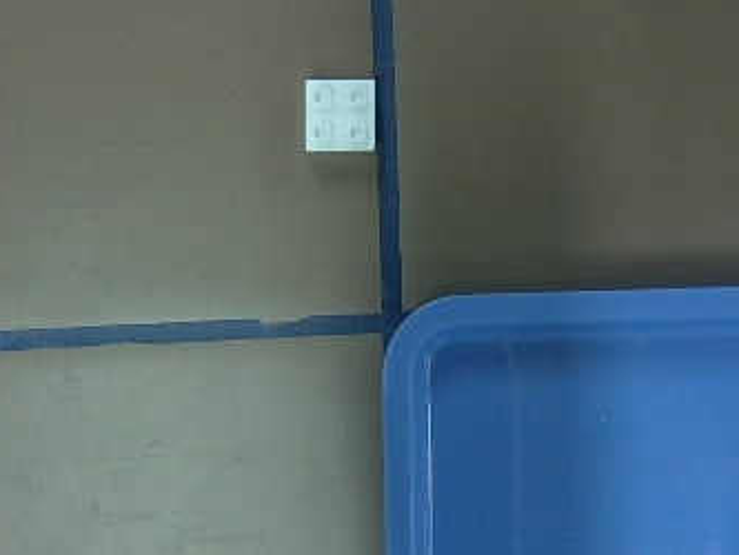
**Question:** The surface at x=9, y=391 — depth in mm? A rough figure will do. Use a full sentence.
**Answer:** Looking through the camera, the surface at x=9, y=391 is about 494 mm away.

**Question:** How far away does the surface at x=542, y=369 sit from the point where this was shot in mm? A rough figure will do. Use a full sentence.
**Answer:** The distance from the camera to the surface at x=542, y=369 comes out to 507 mm.

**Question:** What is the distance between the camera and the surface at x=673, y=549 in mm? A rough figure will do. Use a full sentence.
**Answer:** Judging by eye, the surface at x=673, y=549 is 514 mm from the camera.

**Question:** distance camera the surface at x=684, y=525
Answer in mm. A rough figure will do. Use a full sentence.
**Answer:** Seen from the camera, the surface at x=684, y=525 lies at a depth of 513 mm.

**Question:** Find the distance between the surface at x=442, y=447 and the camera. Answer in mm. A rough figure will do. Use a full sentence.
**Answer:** The surface at x=442, y=447 is at a depth of 506 mm.

